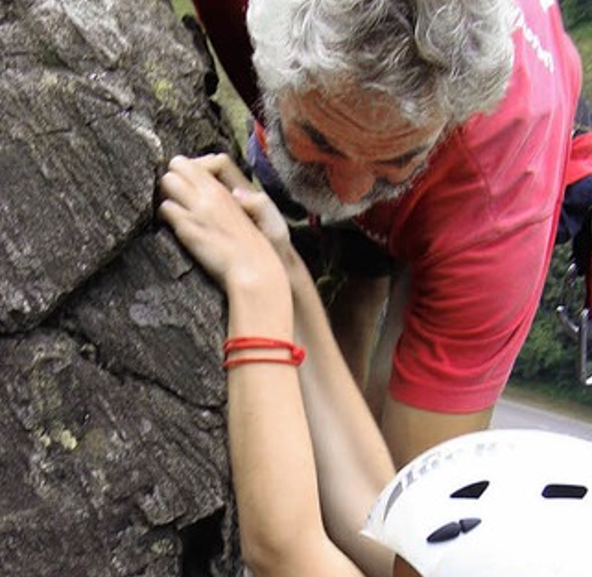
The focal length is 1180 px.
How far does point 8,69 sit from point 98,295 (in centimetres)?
64

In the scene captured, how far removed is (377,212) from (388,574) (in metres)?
1.09

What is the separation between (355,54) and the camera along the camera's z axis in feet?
8.83

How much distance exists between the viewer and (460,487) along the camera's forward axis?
2616 mm

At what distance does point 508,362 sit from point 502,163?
0.69m

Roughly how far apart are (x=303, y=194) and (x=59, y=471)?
992 millimetres

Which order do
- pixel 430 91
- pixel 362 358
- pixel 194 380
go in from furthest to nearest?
pixel 362 358 > pixel 194 380 > pixel 430 91

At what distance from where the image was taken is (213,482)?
327cm

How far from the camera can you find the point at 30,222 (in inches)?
123

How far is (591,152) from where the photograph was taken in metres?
3.99

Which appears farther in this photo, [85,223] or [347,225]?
[347,225]

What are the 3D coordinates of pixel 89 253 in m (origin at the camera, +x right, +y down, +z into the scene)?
(-0.54, -0.09, 3.16)

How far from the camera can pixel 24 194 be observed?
10.3 ft

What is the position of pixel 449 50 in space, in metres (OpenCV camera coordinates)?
(0.34, -0.53, 2.68)

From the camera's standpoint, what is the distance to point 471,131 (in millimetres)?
3171

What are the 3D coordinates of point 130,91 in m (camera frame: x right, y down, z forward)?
(-0.45, -0.54, 3.32)

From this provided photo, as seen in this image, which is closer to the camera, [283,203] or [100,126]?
[100,126]

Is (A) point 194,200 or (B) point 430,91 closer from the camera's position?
(B) point 430,91

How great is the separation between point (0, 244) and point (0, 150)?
0.24m

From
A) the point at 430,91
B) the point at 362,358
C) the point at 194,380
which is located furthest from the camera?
the point at 362,358

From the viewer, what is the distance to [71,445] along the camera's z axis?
3.17 meters

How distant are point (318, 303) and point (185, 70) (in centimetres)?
82

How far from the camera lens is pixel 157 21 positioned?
3633 millimetres
